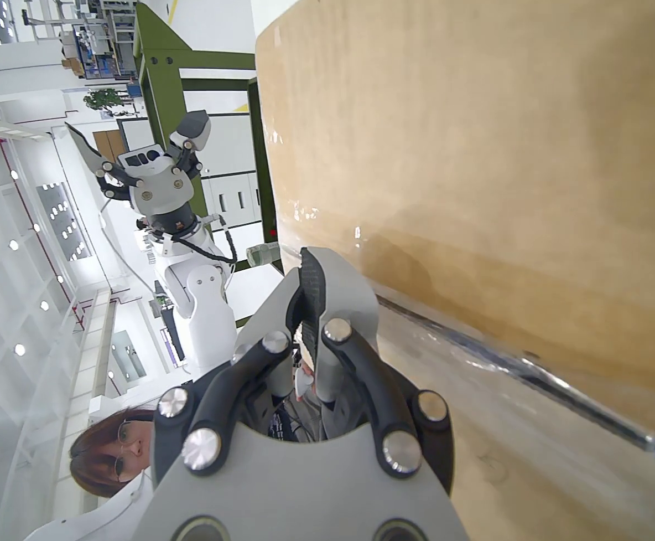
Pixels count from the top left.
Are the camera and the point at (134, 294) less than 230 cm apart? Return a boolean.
False
